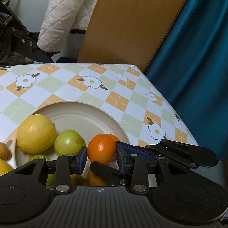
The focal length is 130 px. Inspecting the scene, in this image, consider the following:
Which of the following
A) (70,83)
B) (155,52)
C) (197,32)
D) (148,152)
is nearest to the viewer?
(148,152)

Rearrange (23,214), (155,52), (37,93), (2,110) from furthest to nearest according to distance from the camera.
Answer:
(155,52)
(37,93)
(2,110)
(23,214)

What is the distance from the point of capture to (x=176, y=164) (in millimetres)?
86

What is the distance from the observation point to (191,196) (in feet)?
0.15

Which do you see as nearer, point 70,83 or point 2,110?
point 2,110

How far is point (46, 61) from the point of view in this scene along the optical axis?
853 mm

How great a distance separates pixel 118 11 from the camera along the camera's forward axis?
0.40 m

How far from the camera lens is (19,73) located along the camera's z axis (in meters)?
0.27

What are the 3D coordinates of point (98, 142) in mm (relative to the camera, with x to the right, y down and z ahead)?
(-17, 32, 149)

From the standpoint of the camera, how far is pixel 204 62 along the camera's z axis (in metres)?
0.40

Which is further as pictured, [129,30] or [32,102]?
[129,30]

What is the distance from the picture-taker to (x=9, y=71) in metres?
0.26

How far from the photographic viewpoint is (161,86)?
0.58 meters

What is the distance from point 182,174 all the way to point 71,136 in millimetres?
148

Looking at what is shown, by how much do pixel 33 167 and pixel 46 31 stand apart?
69.8 centimetres

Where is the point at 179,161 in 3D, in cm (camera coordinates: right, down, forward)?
(7.6, 5.3, 12.9)

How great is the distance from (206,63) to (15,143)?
2.036 feet

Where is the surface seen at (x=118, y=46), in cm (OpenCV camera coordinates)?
(2.6, -29.3, 51.2)

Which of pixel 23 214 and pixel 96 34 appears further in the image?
pixel 96 34

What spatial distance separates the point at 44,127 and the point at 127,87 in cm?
29.5

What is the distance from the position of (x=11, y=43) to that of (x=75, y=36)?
0.54m

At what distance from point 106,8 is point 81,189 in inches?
21.84

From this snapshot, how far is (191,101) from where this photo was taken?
1.572ft
